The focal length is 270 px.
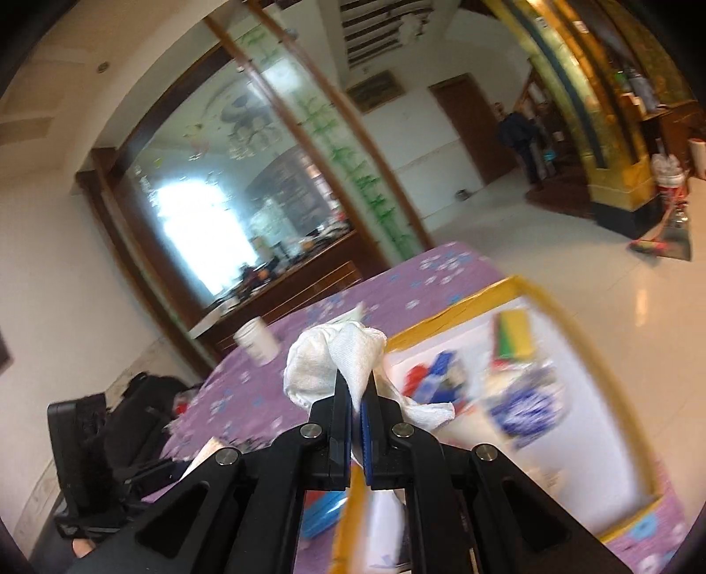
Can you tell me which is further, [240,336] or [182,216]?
[182,216]

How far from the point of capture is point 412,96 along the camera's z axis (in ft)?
11.48

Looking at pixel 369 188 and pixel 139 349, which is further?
pixel 139 349

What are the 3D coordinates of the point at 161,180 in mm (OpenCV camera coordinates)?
(-1200, -803, 1305)

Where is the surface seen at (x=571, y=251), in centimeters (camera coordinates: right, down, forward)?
(157.6, -37.9, 140.7)

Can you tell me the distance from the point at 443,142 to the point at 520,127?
6.953 feet

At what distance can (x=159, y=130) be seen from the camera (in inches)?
45.95

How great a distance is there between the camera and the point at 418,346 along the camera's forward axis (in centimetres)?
37.9

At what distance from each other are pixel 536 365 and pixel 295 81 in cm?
157.5

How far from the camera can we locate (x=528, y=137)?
1928 millimetres

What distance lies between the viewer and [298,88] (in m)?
1.08

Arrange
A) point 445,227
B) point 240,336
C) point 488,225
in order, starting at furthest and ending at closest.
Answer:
point 445,227
point 488,225
point 240,336

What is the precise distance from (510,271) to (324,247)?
1368 mm

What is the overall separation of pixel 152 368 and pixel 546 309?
84.19 inches

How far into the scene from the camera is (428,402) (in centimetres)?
22.5

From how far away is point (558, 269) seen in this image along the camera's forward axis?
1.39 m

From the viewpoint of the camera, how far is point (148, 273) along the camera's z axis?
1.41 meters

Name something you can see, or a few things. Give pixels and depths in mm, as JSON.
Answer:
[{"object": "white cloth", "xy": [335, 361], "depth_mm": 122}]
